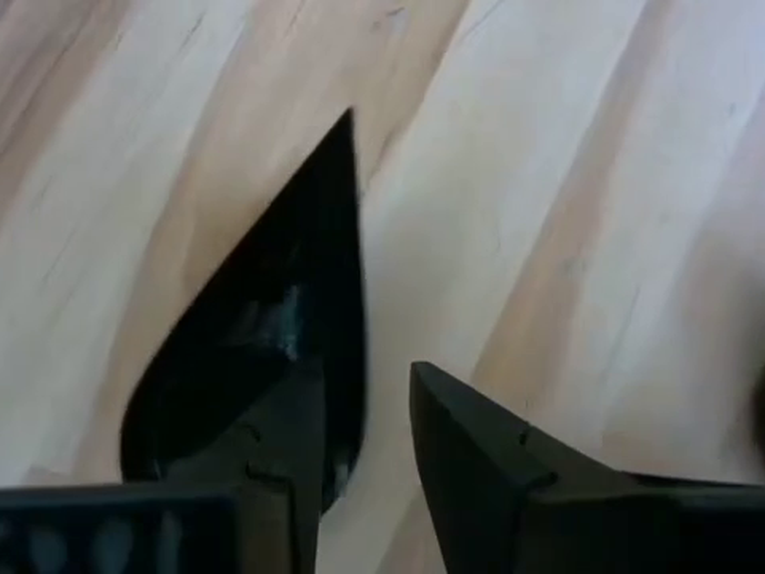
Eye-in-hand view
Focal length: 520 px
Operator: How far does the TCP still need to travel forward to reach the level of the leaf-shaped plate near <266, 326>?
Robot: Approximately 0.8 centimetres.
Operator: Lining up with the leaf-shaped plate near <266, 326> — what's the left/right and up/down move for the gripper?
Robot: 2.3 centimetres to the left; 1.0 centimetres up.
